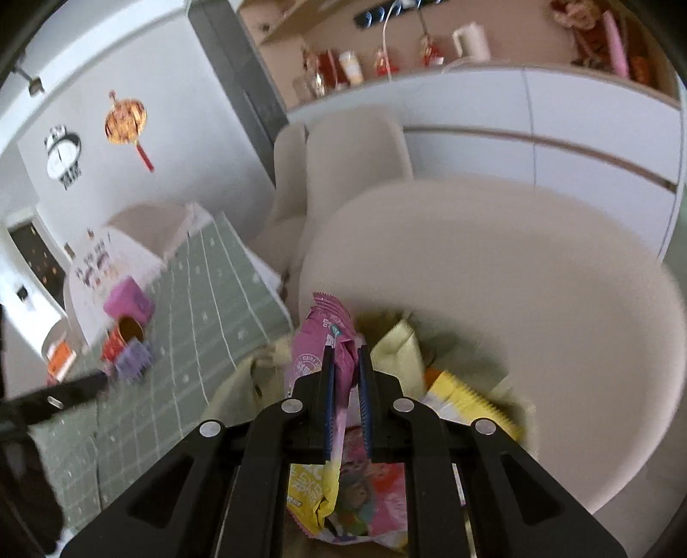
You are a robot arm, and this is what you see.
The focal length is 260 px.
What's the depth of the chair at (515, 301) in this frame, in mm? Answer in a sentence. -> Looking through the camera, the chair at (515, 301) is about 145 mm away.
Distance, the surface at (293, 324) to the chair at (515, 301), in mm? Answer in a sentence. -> The 3D distance between the surface at (293, 324) and the chair at (515, 301) comes to 244 mm.
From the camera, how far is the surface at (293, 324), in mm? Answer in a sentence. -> The camera is separated from the surface at (293, 324) by 315 mm.
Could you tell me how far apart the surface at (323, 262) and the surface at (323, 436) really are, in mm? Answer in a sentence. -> Measured point to point, the surface at (323, 262) and the surface at (323, 436) are 184 mm apart.
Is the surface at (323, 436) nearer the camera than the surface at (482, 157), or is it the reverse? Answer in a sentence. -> The nearer to the camera, of the surface at (323, 436) and the surface at (482, 157), is the surface at (323, 436).
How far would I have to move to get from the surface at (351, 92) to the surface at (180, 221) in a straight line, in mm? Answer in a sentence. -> From the surface at (351, 92) to the surface at (180, 221) it is 801 mm.
